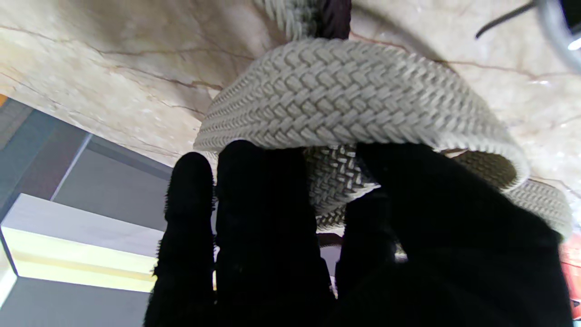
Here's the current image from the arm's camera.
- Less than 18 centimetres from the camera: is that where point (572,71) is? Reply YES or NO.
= YES
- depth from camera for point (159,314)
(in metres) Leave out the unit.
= 0.087
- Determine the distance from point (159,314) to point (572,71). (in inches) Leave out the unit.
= 7.5
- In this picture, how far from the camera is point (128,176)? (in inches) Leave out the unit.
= 12.2
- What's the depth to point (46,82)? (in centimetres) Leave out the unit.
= 20.4
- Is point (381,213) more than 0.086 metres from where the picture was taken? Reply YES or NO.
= YES
